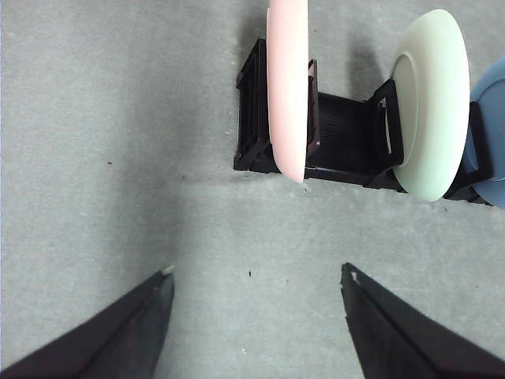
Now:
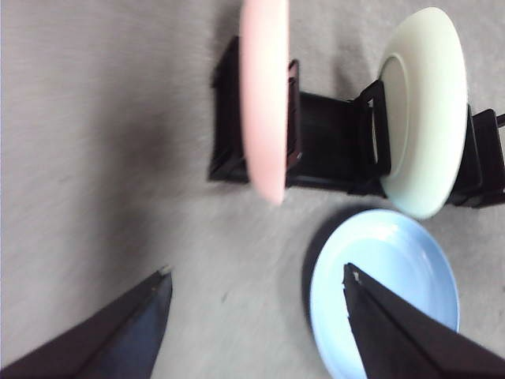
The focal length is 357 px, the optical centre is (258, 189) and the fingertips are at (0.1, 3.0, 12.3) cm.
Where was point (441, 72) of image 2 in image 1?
[447, 63]
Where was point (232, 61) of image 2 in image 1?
[256, 62]
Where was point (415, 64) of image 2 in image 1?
[423, 60]
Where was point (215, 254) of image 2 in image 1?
[240, 235]
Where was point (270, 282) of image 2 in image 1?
[292, 263]
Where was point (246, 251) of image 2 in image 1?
[270, 234]
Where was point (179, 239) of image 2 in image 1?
[208, 220]
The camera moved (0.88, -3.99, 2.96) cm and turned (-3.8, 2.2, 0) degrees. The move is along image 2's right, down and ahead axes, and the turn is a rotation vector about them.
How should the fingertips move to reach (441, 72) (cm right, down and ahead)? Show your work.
Same point in image 1: (447, 63)
Lens distortion: small
With the camera's turn undone = (447, 63) rotated by (3.8, -2.2, 0) degrees = (434, 38)
Disparity in y = 38 - 72 = -34 px
Pixels from centre = 38 - 189 = -151 px
Depth = (focal length · move down - pixels from centre · move ahead) / disparity = (357 · (-3.99) - (-151) · 2.96) / (-34) = (-1424.43 - (-446.96)) / (-34) = -977.47 / (-34) = 28.7 cm
Right of the camera ≈ 14.6 cm
Down from the camera ≈ -9.3 cm
Offset = (right, down, depth) - fingertips = (14.6, -9.3, 28.7) - (0.1, 3.0, 12.3) = (14.5, -12.3, 16.4) cm
Is that point where the fingertips would close? no
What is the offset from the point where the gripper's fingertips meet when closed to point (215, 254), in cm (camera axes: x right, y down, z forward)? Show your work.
Same point in image 1: (240, 235)
Lens distortion: small
With the camera's turn undone = (240, 235) rotated by (3.8, -2.2, 0) degrees = (226, 211)
Disparity in y = 211 - 254 = -43 px
Pixels from centre = 211 - 189 = 22 px
Depth = (focal length · move down - pixels from centre · move ahead) / disparity = (357 · (-3.99) - 22 · 2.96) / (-43) = (-1424.43 - 65.12) / (-43) = -1489.55 / (-43) = 34.6 cm
Right of the camera = (x - centre x) · depth / focal length = (215 - 258) · 34.6 / 357 = -4.2 cm
Down from the camera = (y - centre y) · depth / focal length = (254 - 189) · 34.6 / 357 = 6.3 cm
Offset = (right, down, depth) - fingertips = (-4.2, 6.3, 34.6) - (0.1, 3.0, 12.3) = (-4.3, 3.3, 22.3) cm
Is that point where the fingertips would close? no
